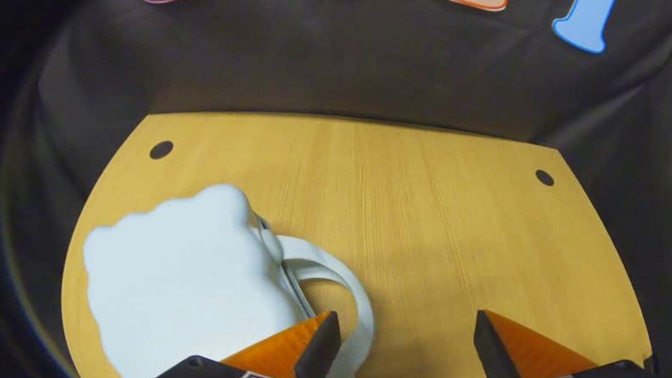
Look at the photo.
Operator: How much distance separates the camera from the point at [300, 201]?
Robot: 42.6 cm.
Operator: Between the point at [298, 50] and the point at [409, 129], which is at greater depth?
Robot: The point at [409, 129].
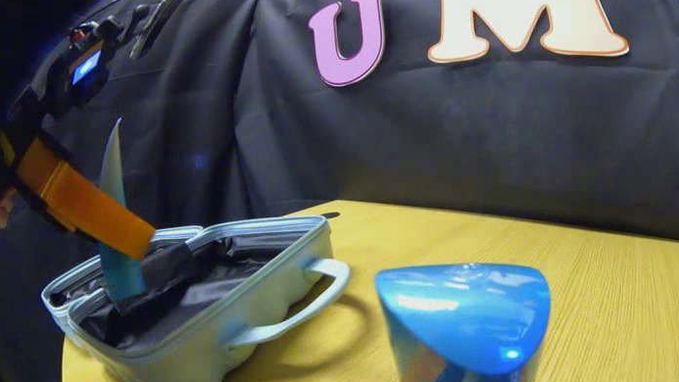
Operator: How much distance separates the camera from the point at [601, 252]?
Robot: 29.7 cm.
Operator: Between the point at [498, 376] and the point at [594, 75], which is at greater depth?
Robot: The point at [594, 75].
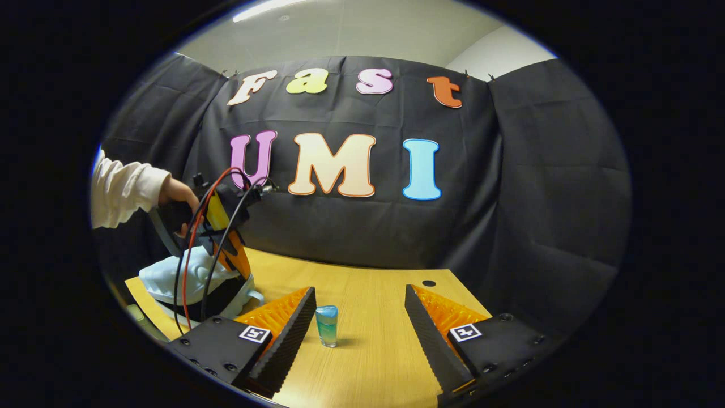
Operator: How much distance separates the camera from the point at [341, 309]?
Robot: 44.3 cm.
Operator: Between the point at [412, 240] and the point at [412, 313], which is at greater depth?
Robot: The point at [412, 240].
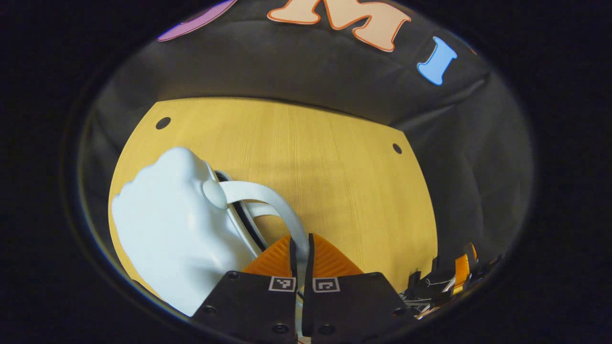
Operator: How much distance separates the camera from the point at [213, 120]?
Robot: 34.1 cm.
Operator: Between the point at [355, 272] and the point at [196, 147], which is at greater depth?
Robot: The point at [196, 147].
